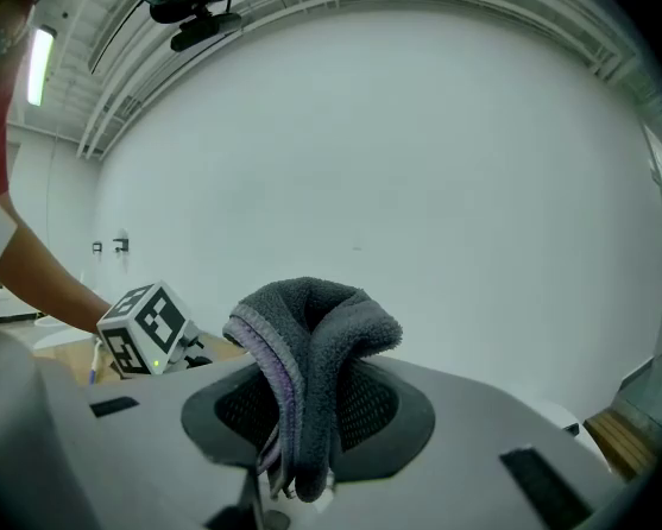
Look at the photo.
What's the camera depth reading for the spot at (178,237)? 0.704 metres
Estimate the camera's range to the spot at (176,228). 0.710 metres
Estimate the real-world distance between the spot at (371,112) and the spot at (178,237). 1.008 metres
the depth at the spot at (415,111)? 0.481 metres
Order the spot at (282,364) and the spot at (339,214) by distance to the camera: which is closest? the spot at (282,364)
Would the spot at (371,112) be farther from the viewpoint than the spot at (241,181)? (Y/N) N
